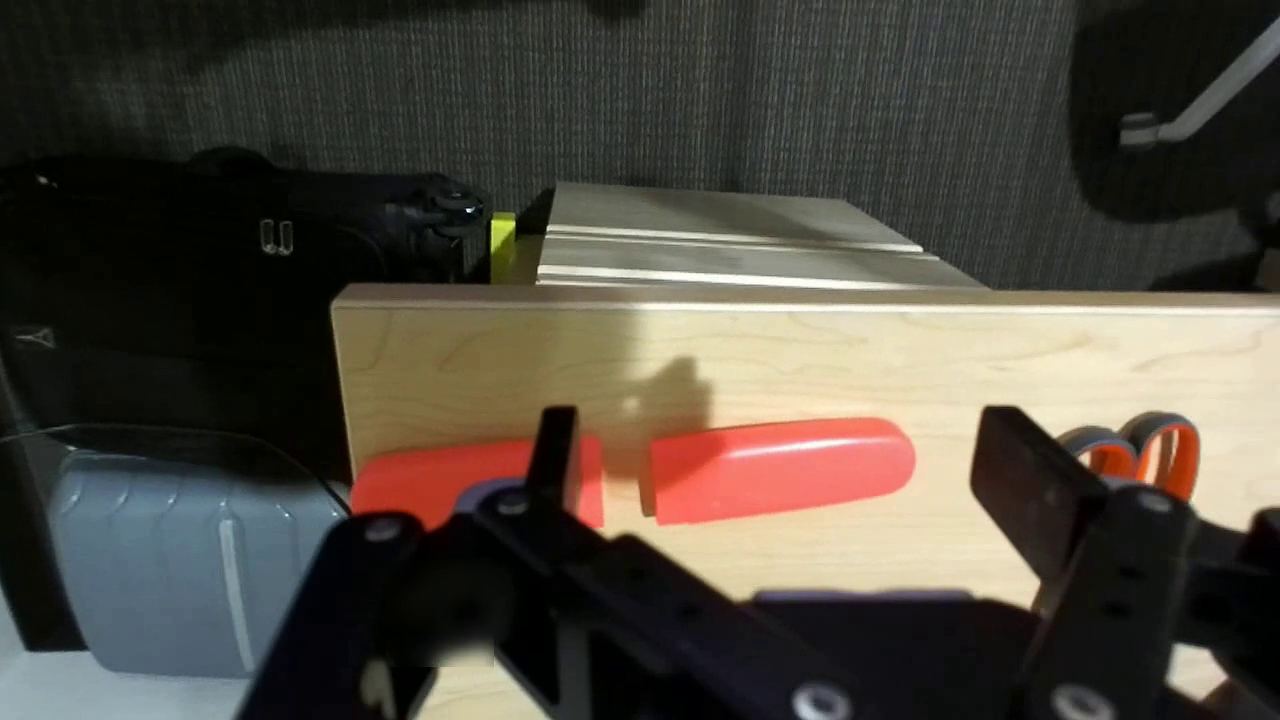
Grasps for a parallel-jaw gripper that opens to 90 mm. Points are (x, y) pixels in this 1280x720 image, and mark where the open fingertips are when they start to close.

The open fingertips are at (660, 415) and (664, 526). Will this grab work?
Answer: No

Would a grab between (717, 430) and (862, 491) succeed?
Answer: No

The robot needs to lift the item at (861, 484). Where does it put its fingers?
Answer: [[780, 515], [782, 405]]

